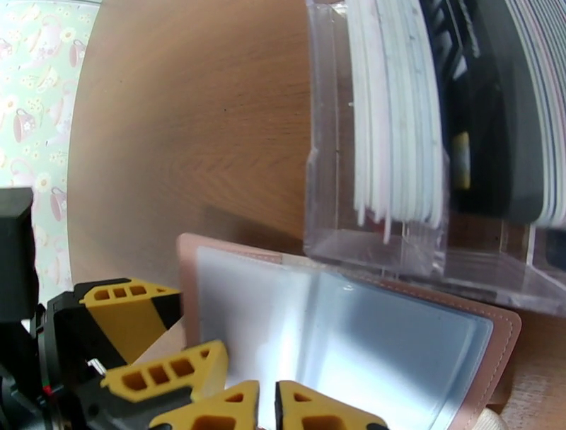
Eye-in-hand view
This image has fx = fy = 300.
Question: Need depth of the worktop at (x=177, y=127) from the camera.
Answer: ~18.4 centimetres.

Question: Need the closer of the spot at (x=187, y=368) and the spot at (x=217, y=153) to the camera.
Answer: The spot at (x=187, y=368).

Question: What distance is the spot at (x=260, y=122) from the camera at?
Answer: ~14.0 centimetres.

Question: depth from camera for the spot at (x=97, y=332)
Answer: ~13.5 centimetres.

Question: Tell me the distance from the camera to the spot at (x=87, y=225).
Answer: ~34.1 centimetres.

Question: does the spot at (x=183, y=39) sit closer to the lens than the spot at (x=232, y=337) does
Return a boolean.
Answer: False

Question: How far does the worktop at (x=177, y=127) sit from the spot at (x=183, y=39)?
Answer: ~7.3 centimetres.

